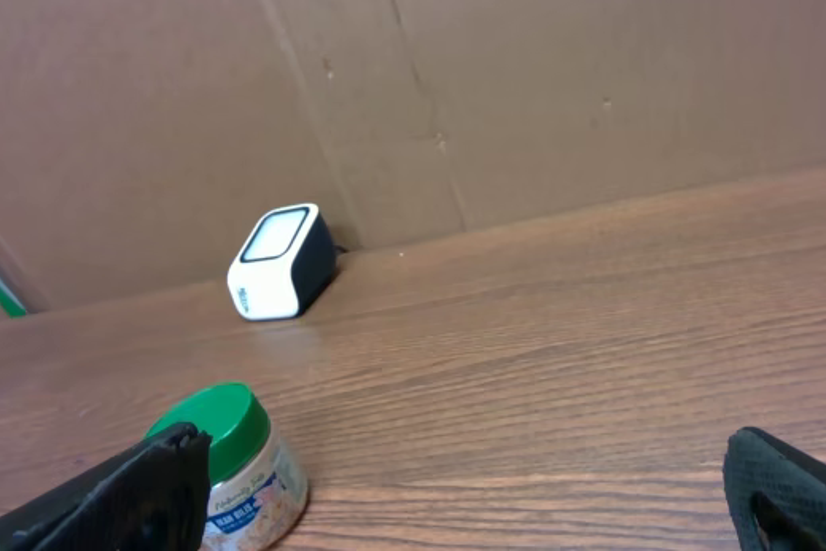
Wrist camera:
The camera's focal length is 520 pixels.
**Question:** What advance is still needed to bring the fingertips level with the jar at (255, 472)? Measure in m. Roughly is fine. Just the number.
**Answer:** 0.14

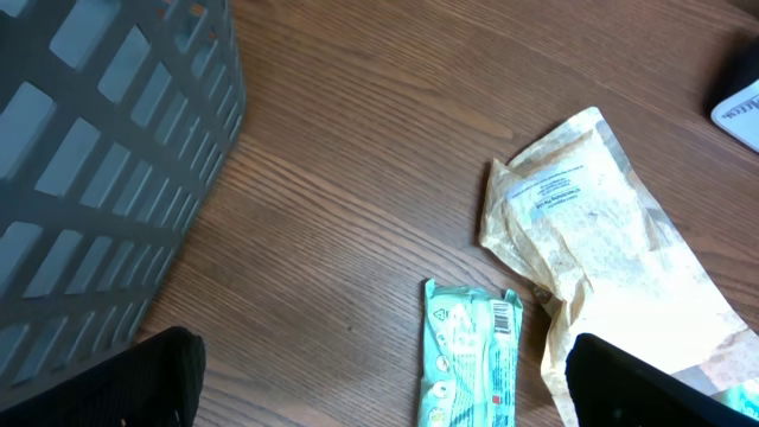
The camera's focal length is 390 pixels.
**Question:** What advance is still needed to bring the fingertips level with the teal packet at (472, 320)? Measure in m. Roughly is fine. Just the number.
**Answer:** 0.16

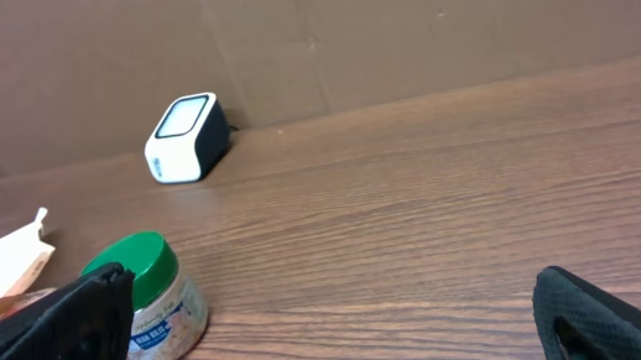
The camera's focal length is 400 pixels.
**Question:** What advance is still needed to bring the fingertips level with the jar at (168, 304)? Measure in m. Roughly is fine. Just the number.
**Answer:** 0.14

